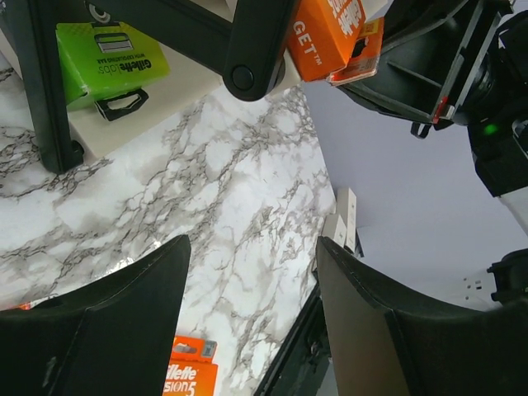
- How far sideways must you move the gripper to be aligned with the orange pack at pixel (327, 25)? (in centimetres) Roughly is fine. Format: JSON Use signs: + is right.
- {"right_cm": 3}
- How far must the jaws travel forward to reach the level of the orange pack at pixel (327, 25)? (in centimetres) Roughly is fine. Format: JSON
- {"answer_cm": 7}
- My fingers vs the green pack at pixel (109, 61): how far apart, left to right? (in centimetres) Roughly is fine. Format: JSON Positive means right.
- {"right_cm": -12}
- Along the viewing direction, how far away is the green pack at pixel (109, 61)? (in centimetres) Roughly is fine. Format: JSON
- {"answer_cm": 25}
